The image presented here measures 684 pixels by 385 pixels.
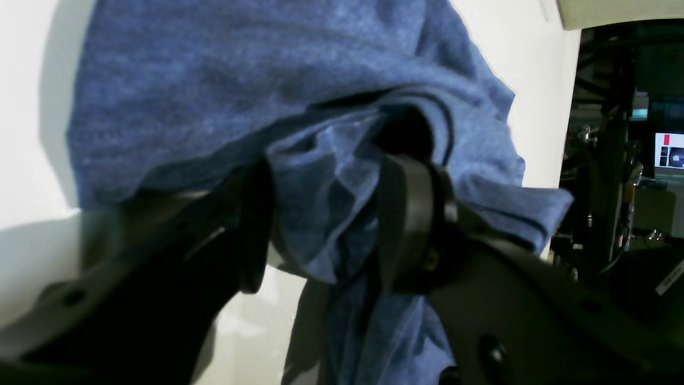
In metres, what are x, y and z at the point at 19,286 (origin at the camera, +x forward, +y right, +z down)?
(0.089, -0.093, 0.027)

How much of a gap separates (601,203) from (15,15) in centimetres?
77.6

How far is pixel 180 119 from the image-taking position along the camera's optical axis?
103 millimetres

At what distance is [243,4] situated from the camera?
0.399 ft

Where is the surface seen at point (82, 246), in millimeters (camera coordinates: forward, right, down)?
(96, -79, 16)

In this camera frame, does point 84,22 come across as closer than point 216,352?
Yes

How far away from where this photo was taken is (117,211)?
0.097m

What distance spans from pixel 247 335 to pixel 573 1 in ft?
1.976

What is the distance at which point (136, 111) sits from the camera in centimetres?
9.5

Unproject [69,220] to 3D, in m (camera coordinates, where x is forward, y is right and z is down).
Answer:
(0.096, -0.084, 0.009)

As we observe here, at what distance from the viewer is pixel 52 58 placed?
9.3 centimetres

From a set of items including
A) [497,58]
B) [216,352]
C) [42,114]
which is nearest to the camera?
[42,114]

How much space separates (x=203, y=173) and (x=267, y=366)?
10.3 cm

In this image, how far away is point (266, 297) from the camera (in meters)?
0.152

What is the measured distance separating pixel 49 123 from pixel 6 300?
0.171 ft

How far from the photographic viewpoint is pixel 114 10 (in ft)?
0.325

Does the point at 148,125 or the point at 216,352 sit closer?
the point at 148,125

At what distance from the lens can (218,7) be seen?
0.116m

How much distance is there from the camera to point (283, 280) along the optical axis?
0.158 metres

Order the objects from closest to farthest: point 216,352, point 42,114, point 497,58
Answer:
point 42,114, point 216,352, point 497,58

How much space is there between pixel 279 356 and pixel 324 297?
0.037 meters

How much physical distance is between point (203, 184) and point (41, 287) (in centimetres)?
5.5

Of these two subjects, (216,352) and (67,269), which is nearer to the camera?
(67,269)
